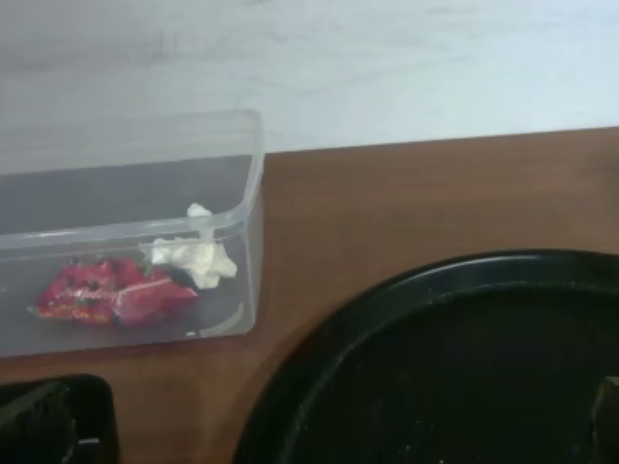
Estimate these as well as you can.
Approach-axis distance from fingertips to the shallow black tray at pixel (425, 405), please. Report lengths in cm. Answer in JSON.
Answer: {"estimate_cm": 14.9}
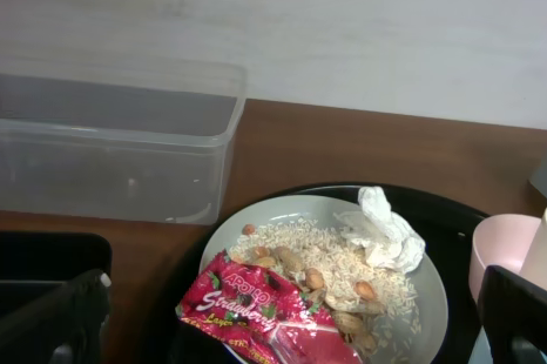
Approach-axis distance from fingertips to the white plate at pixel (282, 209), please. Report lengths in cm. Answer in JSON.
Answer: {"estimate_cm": 22.8}
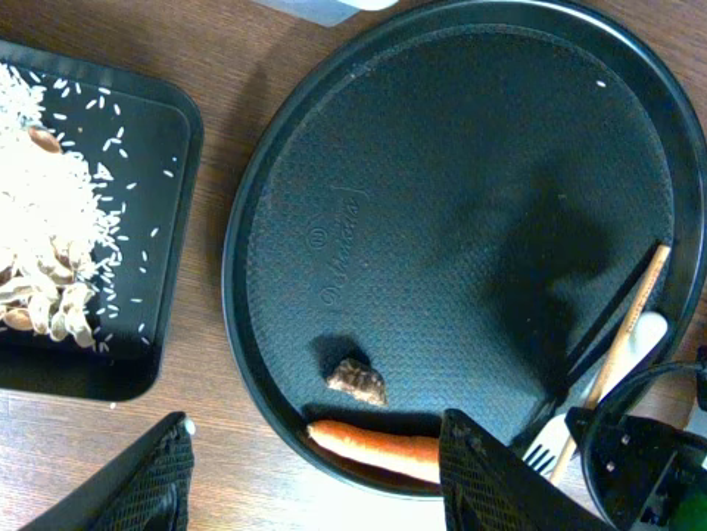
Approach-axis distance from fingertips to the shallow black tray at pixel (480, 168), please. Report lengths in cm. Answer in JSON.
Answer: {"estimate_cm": 25.3}
